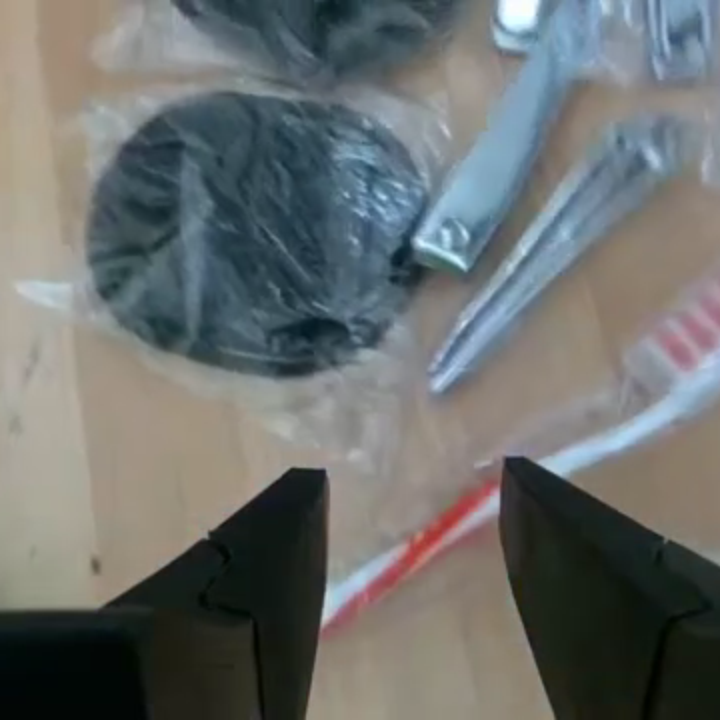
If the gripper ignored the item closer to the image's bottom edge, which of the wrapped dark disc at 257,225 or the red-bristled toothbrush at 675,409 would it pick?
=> the wrapped dark disc
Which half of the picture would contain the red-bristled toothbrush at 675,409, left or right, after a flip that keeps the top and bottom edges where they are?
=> left
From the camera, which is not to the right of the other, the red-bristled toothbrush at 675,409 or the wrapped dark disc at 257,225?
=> the wrapped dark disc
